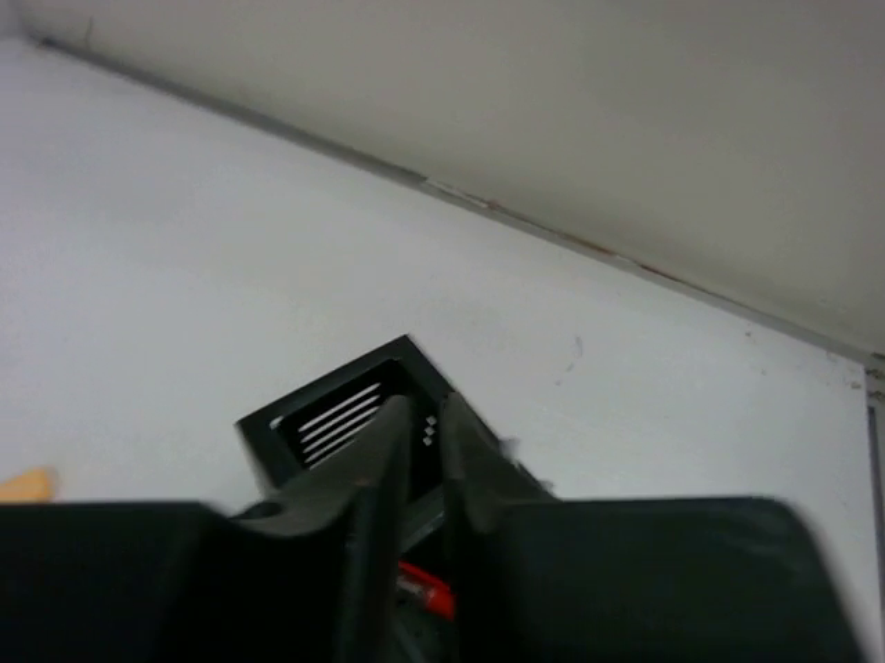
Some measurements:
How far forward is the box at (426, 415), measured from the fingertips along where the gripper points? I need it in inches. 2.9 inches
How far is the red pen at (422, 591) laterally from where the fingertips are? I need it in inches. 0.2 inches to the left
